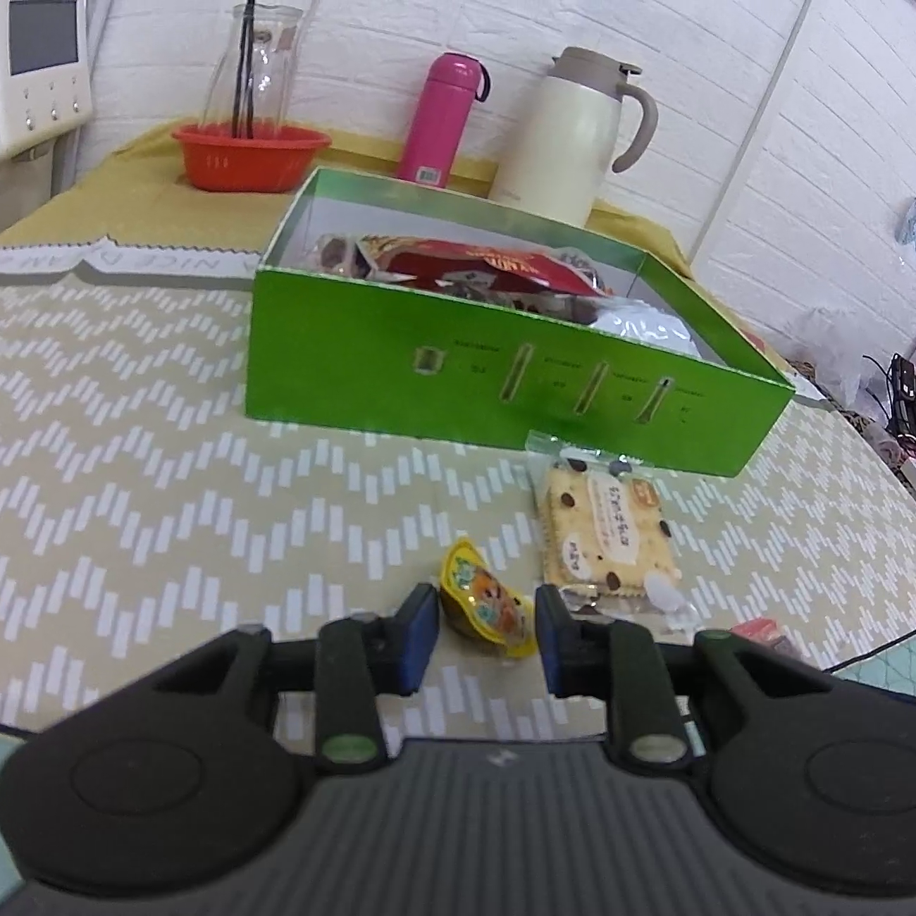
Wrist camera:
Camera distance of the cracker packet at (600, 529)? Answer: Estimated at 20.7 centimeters.
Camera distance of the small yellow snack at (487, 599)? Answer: Estimated at 15.9 centimeters.
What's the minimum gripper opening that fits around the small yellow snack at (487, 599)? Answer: 2.0 centimeters, roughly.
